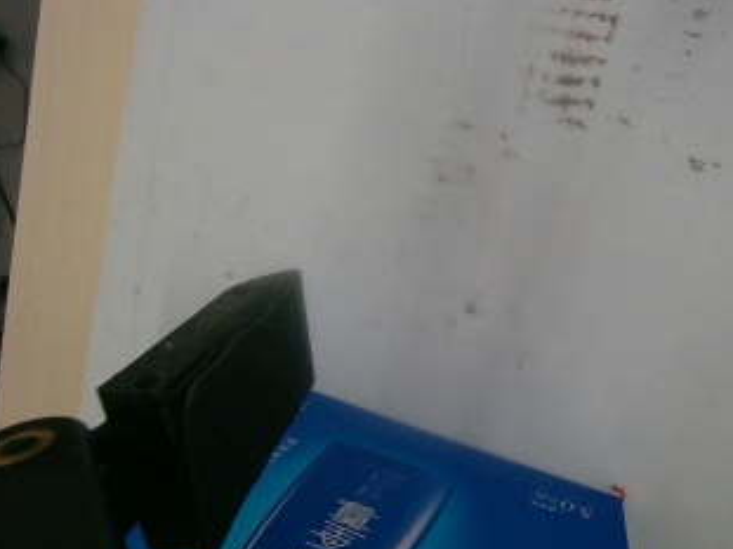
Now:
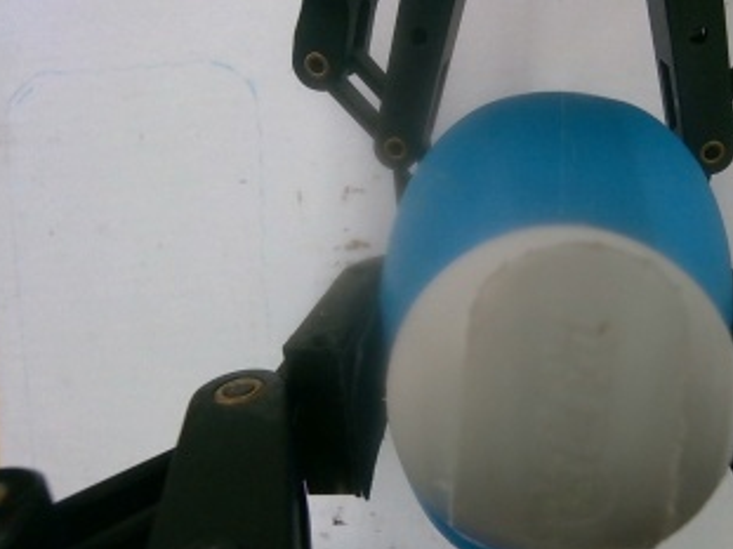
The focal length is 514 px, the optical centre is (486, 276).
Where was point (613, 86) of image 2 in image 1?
out of view
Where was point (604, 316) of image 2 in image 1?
out of view
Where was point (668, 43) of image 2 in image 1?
moved
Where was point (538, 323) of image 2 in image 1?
out of view
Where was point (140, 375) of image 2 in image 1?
[294, 89]
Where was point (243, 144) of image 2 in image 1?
out of view
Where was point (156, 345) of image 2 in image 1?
[322, 58]
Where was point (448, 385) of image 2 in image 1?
out of view
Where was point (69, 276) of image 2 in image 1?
out of view
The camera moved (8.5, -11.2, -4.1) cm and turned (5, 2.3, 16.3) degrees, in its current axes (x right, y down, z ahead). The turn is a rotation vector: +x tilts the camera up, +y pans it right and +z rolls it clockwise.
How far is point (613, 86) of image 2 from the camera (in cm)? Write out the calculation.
Match in image 1: out of view, so can't triangulate
Depth ≈ 29.7 cm
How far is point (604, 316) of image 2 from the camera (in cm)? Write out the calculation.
Match in image 1: out of view, so can't triangulate
Depth ≈ 6.5 cm
